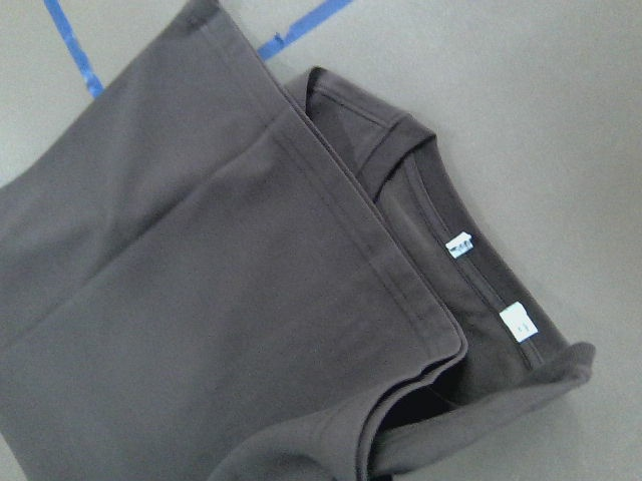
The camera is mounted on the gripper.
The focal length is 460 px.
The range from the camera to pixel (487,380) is 26 centimeters.
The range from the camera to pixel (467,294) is 27 centimeters.
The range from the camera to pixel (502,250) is 26 centimeters.
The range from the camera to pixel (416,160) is 27 centimeters.
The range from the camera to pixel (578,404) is 26 centimeters.
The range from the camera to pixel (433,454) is 21 centimeters.
